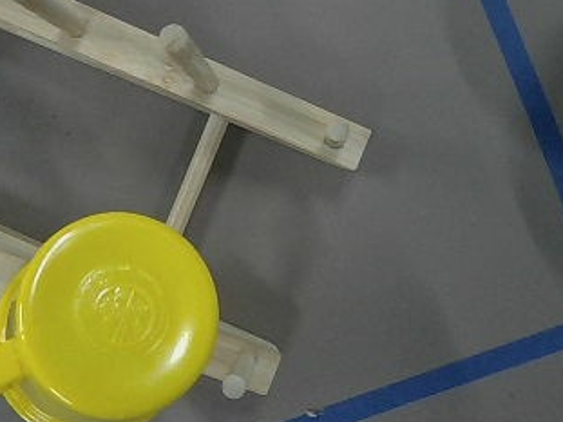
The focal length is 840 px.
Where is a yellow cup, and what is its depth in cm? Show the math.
Position in the image: (107, 325)
Edges: (13, 282), (174, 401)
Apparent span = sqrt((174 - 13)^2 + (401 - 282)^2) = 200 px
Physical span: about 6.4 cm
Distance = focal length * physical span / apparent span = 840 * 6.4 / 200 = 26.9 cm
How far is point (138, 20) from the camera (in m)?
0.382
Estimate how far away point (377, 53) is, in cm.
36.9
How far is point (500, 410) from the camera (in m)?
0.356
